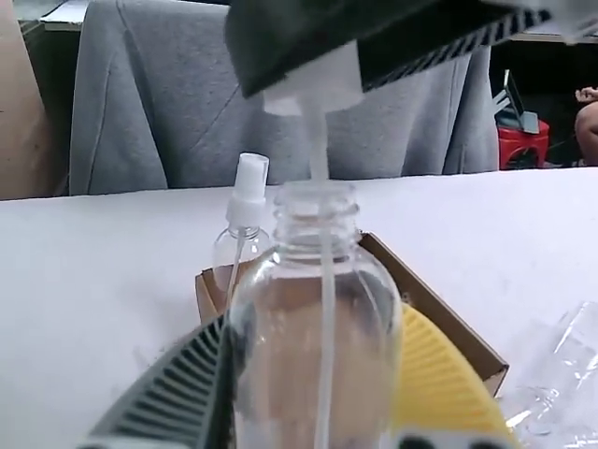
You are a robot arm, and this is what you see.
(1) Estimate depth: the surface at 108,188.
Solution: 51.0 cm
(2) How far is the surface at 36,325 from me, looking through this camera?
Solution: 29.2 cm
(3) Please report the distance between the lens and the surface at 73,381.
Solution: 26.4 cm
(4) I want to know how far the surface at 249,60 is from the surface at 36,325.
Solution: 28.4 cm
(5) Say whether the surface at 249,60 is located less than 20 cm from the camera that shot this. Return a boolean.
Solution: True
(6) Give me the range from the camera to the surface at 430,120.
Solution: 52.4 cm
